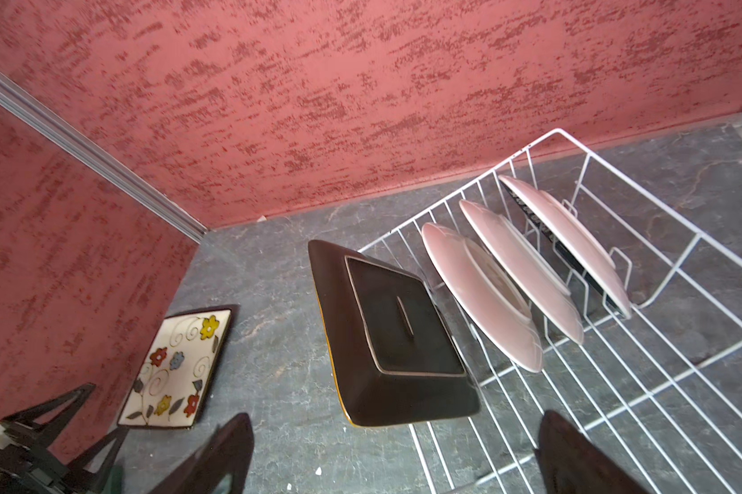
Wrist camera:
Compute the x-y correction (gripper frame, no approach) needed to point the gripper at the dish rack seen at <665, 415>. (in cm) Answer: It's 28.6 cm right and 18.6 cm down.
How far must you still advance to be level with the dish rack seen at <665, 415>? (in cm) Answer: Around 14.5 cm to go.
